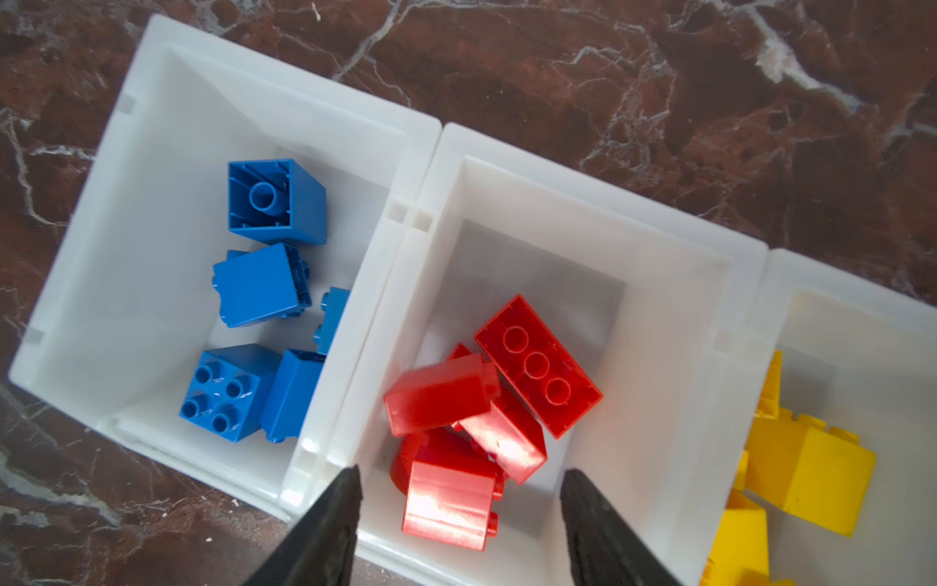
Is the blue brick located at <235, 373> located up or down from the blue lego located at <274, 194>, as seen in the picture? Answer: down
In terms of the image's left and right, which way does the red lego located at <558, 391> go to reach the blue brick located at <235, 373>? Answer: left
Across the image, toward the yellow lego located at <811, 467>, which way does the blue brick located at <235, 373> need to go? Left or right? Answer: right
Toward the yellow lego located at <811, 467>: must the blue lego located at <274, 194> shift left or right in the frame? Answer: right
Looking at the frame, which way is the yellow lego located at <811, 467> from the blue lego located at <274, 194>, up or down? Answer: down
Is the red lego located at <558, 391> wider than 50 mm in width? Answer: no
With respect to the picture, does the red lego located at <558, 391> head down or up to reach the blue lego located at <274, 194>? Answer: up
